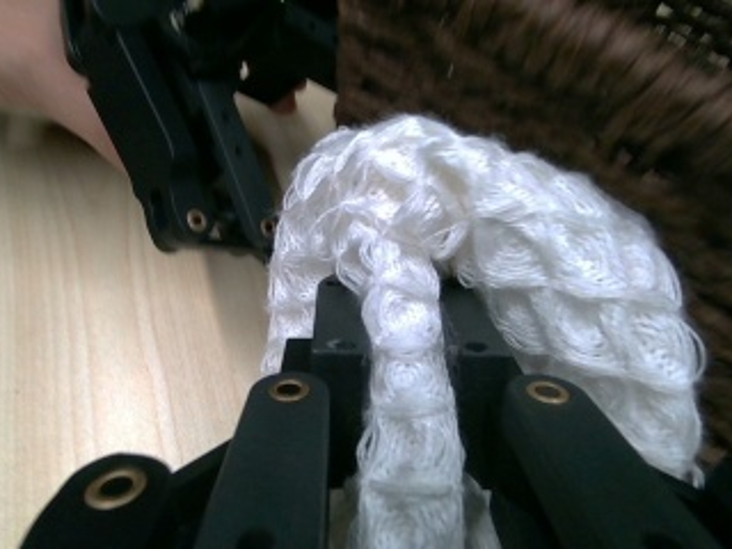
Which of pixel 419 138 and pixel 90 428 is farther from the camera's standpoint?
pixel 90 428

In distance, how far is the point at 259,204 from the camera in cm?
14.3

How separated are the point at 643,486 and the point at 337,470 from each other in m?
0.042

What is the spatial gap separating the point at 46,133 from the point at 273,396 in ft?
0.717

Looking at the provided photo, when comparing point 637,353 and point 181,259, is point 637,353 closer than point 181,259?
Yes

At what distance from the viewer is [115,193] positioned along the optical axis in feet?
0.671

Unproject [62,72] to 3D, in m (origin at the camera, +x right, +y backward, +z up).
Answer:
(-0.090, -0.141, 0.060)

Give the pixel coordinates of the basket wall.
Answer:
[657, 138]

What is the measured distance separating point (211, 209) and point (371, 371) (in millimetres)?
78

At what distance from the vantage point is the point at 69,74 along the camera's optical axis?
0.141m

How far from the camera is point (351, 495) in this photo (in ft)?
0.251

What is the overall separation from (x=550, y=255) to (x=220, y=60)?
10.8 cm

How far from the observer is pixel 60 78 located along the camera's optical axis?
0.469 feet

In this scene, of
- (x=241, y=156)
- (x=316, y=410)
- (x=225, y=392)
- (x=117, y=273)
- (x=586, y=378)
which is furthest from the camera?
(x=117, y=273)

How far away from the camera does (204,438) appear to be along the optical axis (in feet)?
0.505

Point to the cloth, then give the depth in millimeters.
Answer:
(495, 241), 91 millimeters

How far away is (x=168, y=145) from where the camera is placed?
0.124 m

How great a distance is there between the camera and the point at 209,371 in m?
0.166

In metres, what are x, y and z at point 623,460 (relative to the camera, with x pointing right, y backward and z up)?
(0.029, -0.057, -0.021)
